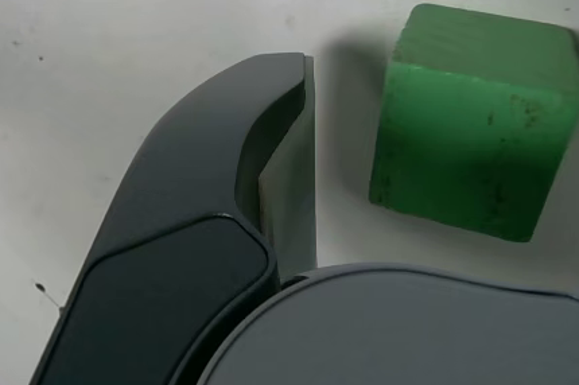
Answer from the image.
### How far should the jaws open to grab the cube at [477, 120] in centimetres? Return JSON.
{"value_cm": 4}

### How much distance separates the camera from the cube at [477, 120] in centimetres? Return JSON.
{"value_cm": 10}

